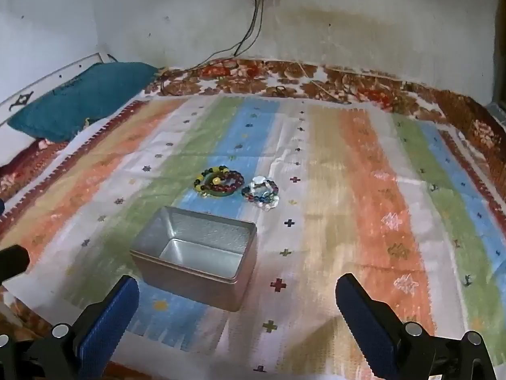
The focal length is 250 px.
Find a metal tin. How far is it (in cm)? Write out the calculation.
Location: (198, 256)
Endpoints: (181, 295), (205, 213)
Apparent size = sqrt((205 - 181)^2 + (295 - 213)^2) = 85 px
True size: about 11.2 cm
Depth = focal length * true size / apparent size = 250 * 11.2 / 85 = 32.9 cm
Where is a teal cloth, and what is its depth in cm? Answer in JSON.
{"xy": [92, 95], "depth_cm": 77.1}
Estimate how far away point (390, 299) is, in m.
0.278
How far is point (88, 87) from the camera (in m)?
0.777
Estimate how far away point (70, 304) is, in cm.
27.9
